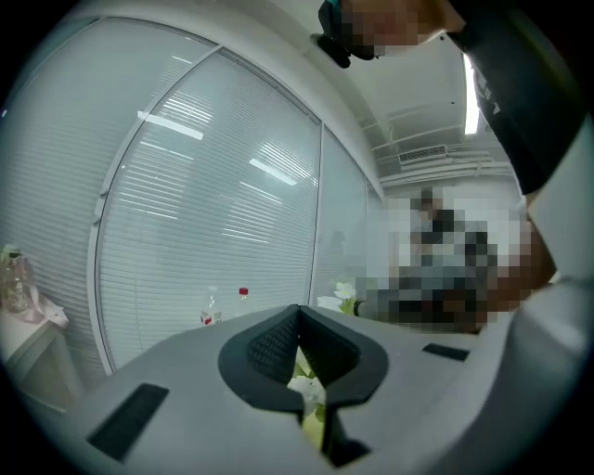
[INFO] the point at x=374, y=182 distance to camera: 231.5 centimetres
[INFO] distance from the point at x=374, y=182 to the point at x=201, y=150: 267.3 centimetres
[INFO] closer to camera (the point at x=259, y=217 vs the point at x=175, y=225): the point at x=175, y=225
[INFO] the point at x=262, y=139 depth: 73.6 centimetres
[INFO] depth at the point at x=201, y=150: 50.4 centimetres
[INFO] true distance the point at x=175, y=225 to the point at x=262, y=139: 67.2 centimetres
